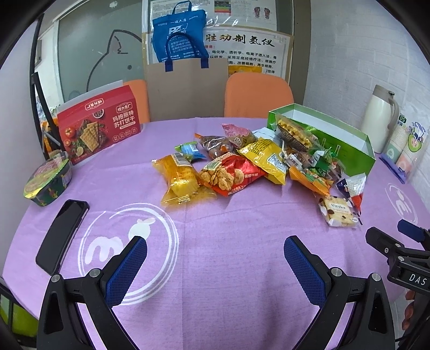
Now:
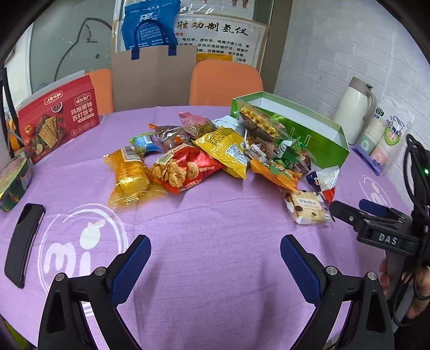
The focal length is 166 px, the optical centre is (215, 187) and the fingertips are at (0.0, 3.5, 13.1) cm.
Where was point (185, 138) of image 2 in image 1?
[229, 147]
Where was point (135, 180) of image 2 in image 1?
[188, 182]
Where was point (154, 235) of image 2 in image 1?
[204, 232]
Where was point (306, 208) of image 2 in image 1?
[337, 212]
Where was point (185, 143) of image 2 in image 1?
[229, 152]
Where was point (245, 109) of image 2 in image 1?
[282, 122]
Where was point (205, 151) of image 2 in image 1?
[249, 160]
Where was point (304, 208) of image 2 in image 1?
[336, 212]
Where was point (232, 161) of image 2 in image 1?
[273, 169]
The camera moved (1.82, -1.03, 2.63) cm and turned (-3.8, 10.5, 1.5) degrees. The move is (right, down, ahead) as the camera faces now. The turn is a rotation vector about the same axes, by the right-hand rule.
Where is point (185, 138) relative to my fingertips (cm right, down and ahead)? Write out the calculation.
Same point in image 1: (229, 147)
Lens distortion: too large to triangulate
Depth by eye ≈ 24.0 cm
Right of the camera ≈ -4.5 cm
Down from the camera ≈ -7.5 cm
Offset = (right, down, depth) − fingertips = (-4.5, -7.5, 24.0) − (0.0, 3.5, 13.1) = (-4.5, -11.0, 10.9) cm
Would the fingertips close on that exact spot? no
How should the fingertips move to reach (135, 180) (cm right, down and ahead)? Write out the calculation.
Same point in image 1: (188, 182)
Lens distortion: too large to triangulate
Depth by eye ≈ 17.2 cm
Right of the camera ≈ -9.1 cm
Down from the camera ≈ -0.8 cm
Offset = (right, down, depth) − fingertips = (-9.1, -0.8, 17.2) − (0.0, 3.5, 13.1) = (-9.1, -4.3, 4.1) cm
Would the fingertips close on that exact spot? no
